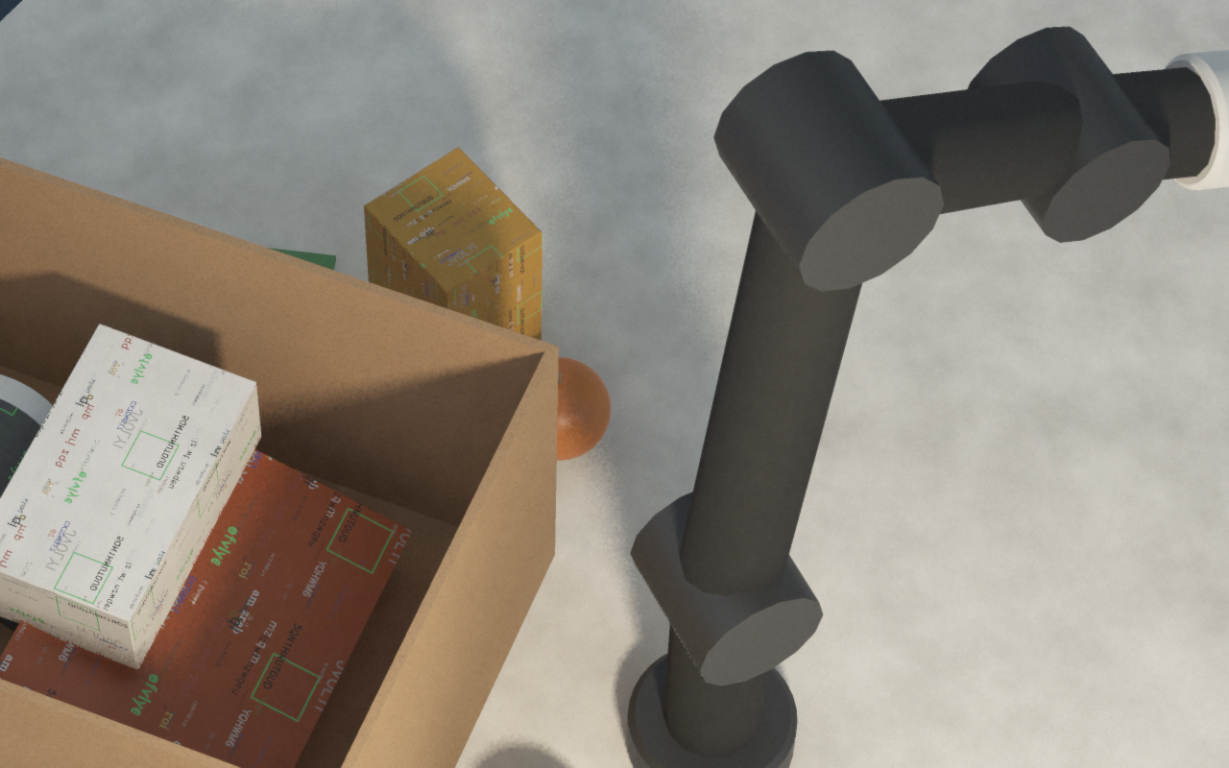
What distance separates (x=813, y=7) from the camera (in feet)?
7.360

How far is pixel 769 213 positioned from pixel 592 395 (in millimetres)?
526

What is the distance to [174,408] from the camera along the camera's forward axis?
1862mm

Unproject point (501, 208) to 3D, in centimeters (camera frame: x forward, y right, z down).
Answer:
(198.4, -6.6, -10.3)

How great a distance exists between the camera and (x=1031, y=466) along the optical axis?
204.8 cm

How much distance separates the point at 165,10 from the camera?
87.76 inches

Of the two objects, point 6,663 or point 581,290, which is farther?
point 581,290

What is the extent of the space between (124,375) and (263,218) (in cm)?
28.8

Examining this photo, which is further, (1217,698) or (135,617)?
(1217,698)

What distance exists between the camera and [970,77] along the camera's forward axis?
7.262ft

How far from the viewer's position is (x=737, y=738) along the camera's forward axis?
188.3cm

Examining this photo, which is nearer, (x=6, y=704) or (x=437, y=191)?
(x=6, y=704)

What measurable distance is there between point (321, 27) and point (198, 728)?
0.563 meters

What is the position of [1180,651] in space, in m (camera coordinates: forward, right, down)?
(1.980, 0.331, 0.157)

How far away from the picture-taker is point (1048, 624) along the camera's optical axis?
1.987 m

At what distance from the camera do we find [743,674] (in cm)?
179.0

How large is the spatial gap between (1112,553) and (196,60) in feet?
2.222
